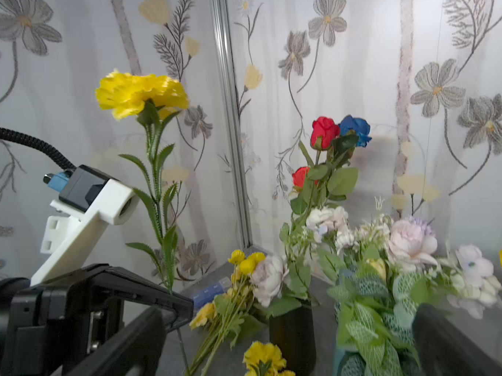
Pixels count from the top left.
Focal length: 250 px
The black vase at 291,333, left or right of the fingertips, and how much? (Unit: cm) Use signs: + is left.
-1.1
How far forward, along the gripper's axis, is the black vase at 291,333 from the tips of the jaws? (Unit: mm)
227
